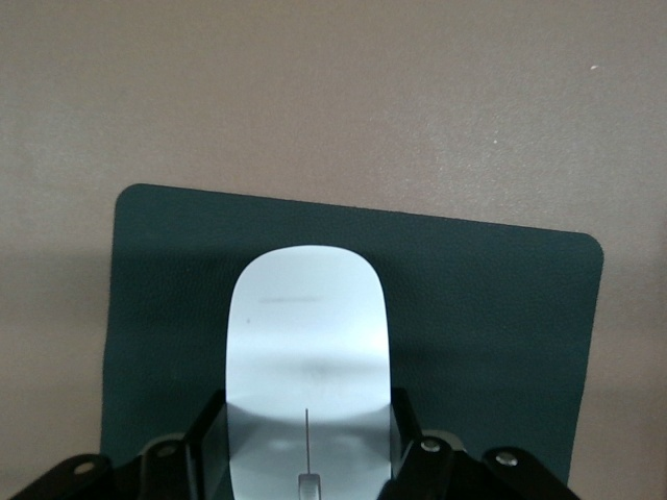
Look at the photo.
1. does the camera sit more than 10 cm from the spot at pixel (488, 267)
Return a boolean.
true
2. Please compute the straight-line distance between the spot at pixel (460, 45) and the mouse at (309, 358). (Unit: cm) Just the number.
13.9
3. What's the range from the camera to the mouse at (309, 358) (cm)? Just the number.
14.0
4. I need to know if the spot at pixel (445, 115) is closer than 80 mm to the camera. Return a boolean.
false
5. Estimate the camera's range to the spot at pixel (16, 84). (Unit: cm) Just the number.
16.6
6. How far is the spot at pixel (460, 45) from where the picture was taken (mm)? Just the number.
165
